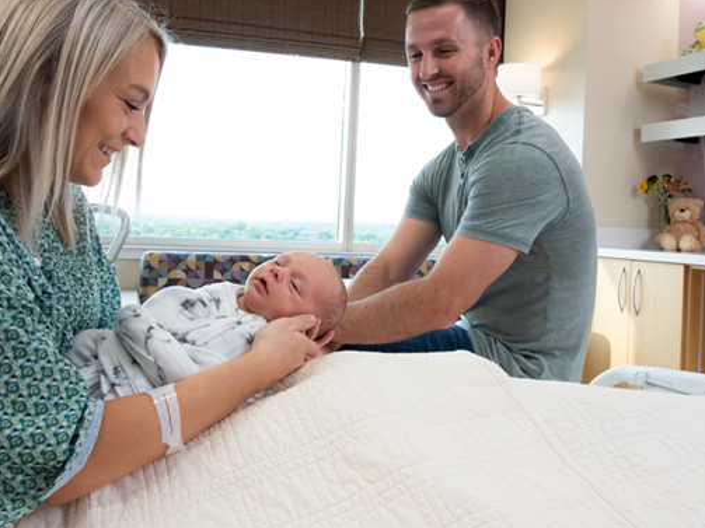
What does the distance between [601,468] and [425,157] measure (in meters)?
3.67

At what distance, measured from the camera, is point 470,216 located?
61.0 inches

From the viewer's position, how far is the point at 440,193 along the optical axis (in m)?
1.97

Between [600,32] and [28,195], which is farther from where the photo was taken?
[600,32]

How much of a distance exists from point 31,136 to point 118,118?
0.13m

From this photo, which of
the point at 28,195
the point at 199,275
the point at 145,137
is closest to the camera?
the point at 28,195

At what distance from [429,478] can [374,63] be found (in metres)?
3.72

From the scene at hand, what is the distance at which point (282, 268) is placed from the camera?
1.32 metres

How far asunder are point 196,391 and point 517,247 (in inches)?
35.3

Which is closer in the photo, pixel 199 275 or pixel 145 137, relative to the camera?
pixel 145 137

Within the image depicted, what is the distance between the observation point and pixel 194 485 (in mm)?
815

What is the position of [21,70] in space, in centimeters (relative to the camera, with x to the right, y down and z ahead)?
(-42, -25, 82)

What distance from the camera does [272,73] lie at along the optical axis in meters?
3.99

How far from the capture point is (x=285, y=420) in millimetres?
877

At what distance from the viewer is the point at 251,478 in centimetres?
81

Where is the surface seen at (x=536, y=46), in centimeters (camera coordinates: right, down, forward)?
(115, -137, 413)

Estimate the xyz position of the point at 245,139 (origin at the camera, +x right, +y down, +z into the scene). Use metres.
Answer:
(-0.65, -0.76, 3.96)

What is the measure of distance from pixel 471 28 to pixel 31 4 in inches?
49.9

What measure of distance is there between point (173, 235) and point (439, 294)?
2.65 metres

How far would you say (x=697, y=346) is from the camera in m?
3.12

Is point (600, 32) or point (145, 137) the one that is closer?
point (145, 137)

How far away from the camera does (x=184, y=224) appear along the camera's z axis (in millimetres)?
3833

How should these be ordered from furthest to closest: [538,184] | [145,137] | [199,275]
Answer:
1. [199,275]
2. [538,184]
3. [145,137]
